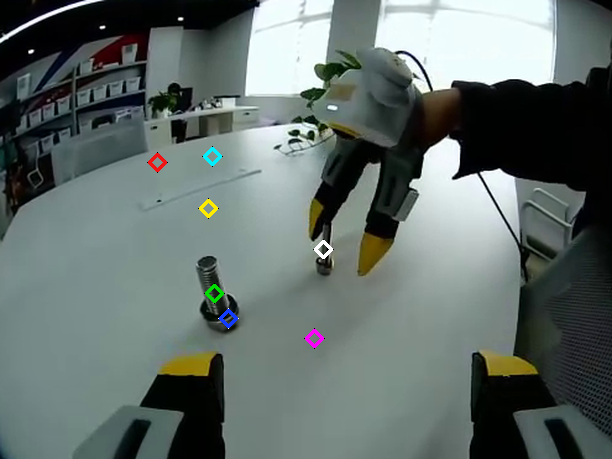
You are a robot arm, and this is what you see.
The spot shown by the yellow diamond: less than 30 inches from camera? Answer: yep
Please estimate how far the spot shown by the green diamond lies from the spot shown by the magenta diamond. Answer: 3.6 inches
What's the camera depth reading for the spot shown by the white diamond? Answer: 10.9 inches
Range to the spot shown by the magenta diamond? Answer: 8.3 inches
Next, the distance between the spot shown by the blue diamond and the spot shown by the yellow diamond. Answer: 10.6 inches
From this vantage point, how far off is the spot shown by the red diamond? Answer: 28.5 inches
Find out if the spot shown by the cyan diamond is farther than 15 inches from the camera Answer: yep
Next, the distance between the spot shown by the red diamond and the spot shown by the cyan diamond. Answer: 7.4 inches
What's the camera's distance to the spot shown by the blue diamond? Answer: 8.2 inches
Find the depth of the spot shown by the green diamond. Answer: 7.8 inches
